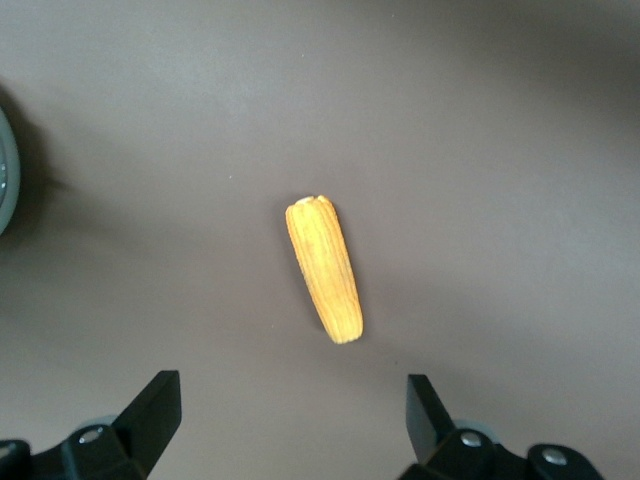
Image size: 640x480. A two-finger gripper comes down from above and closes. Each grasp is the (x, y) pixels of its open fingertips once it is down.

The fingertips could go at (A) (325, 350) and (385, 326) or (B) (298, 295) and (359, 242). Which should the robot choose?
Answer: B

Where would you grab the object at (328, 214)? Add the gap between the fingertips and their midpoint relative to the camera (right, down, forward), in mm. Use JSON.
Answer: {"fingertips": [[296, 277], [359, 258]], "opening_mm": 71, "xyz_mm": [6, 28, 416]}

